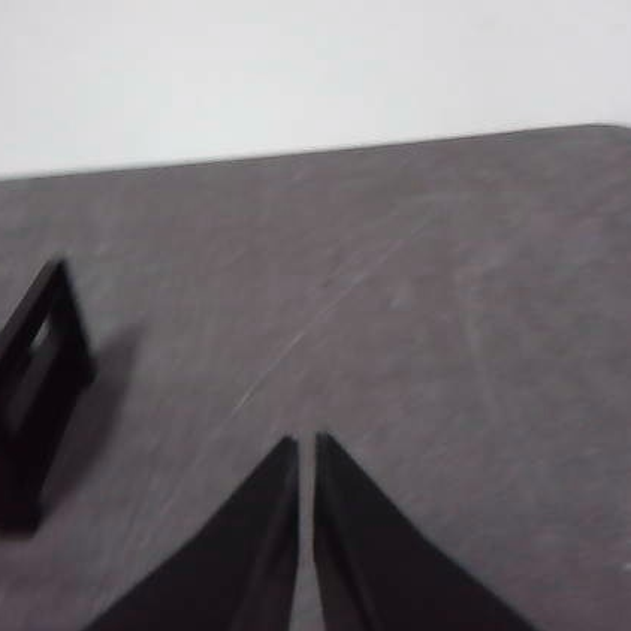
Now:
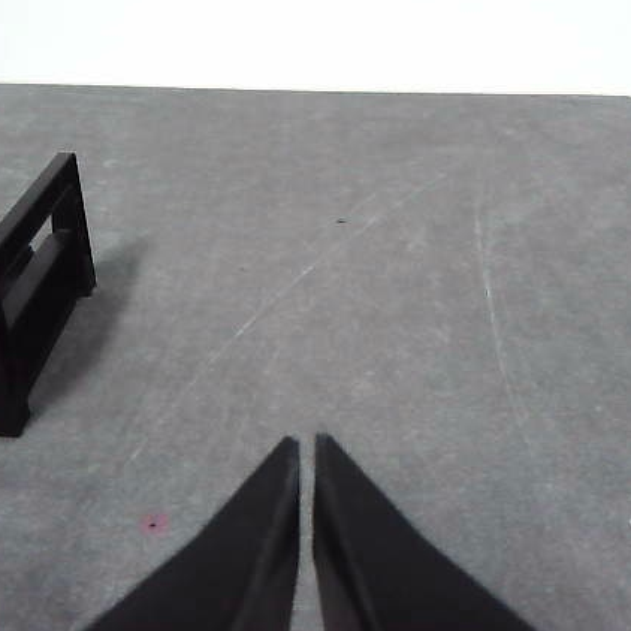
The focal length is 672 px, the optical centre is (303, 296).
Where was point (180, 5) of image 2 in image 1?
[157, 87]
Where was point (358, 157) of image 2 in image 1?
[339, 216]
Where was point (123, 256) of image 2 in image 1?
[120, 341]
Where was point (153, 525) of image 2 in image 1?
hidden
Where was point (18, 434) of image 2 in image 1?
[32, 533]
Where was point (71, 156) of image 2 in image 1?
[62, 258]
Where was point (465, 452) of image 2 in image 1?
[463, 509]
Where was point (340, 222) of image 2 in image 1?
[326, 284]
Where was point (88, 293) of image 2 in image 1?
[89, 384]
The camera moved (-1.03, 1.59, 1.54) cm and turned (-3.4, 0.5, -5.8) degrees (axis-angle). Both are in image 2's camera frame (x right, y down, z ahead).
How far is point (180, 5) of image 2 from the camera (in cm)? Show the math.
In image 1: (157, 87)
Lens distortion: small
With the camera's turn undone = (157, 87) rotated by (3.4, -0.5, 5.8) degrees = (172, 28)
Parallax in y = 28 - 5 = 23 px
Pixels from centre = 28 - 296 = -268 px
Depth = (focal length * move down - pixels from centre * move ahead) / parallax = (672 * 1.59 - (-268) * 1.54) / 23 = (1068.48 - (-412.72)) / 23 = 1481.2 / 23 = 64.4 cm
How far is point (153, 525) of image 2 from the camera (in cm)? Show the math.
In image 1: hidden, so can't triangulate
Estimated depth: about 24.7 cm
